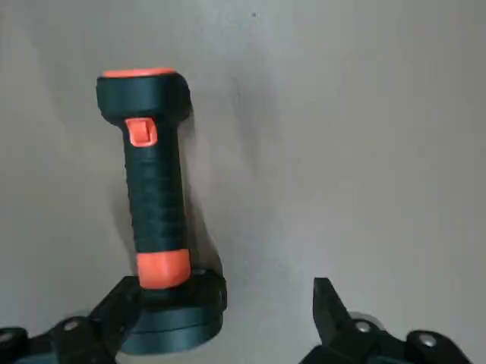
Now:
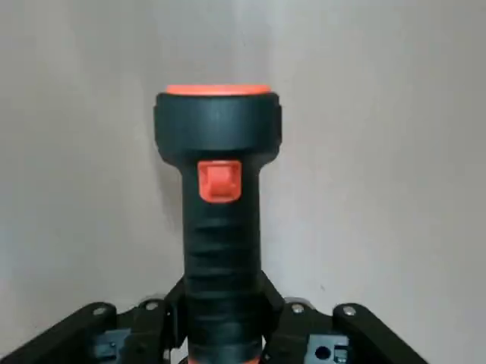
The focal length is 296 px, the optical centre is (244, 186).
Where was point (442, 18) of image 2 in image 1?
[440, 68]
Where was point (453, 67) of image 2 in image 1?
[460, 110]
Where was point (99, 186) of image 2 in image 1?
[120, 269]
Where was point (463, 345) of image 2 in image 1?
out of view
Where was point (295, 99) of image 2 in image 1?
[309, 160]
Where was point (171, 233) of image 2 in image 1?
hidden
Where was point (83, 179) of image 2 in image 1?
[103, 264]
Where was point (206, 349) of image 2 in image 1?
moved
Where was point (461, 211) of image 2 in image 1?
out of view
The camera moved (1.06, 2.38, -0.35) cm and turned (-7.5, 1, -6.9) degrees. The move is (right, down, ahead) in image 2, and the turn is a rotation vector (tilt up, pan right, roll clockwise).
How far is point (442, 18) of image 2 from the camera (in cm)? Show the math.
Same point in image 1: (440, 68)
Lens distortion: small
With the camera's turn undone = (440, 68) rotated by (7.5, -1, 6.9) degrees = (459, 48)
Disparity in y = 48 - 18 = 30 px
Pixels from centre = 48 - 186 = -138 px
Depth = (focal length · move down - pixels from centre · move ahead) / disparity = (296 · 2.38 - (-138) · (-0.35)) / 30 = (704.48 - 48.3) / 30 = 656.18 / 30 = 21.9 cm
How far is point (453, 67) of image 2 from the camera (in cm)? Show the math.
Same point in image 1: (460, 110)
Lens distortion: small
With the camera's turn undone = (460, 110) rotated by (7.5, -1, 6.9) degrees = (470, 96)
Disparity in y = 96 - 67 = 29 px
Pixels from centre = 96 - 186 = -90 px
Depth = (focal length · move down - pixels from centre · move ahead) / disparity = (296 · 2.38 - (-90) · (-0.35)) / 29 = (704.48 - 31.5) / 29 = 672.98 / 29 = 23.2 cm
